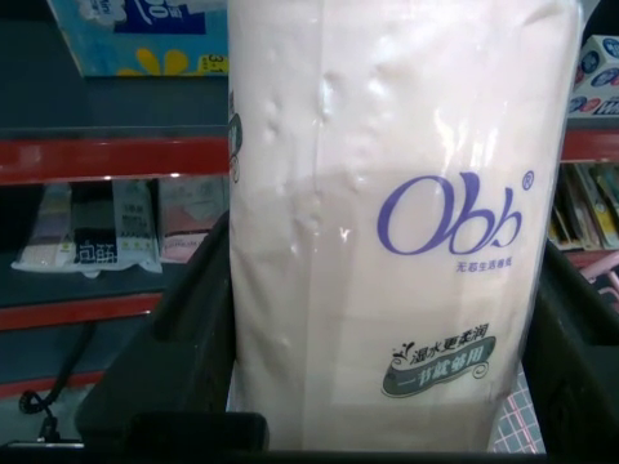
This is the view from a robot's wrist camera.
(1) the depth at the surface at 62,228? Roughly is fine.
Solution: 0.72 meters or so.
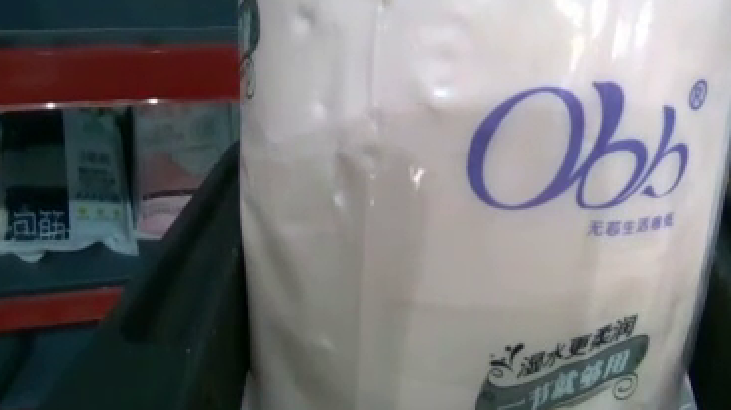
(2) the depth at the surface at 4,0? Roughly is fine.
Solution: 0.39 meters or so.
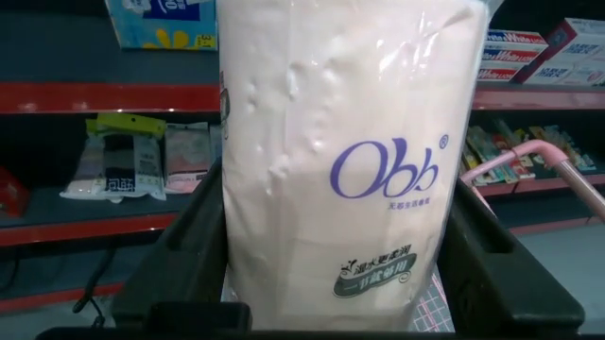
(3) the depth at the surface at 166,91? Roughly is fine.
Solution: 0.43 meters or so.
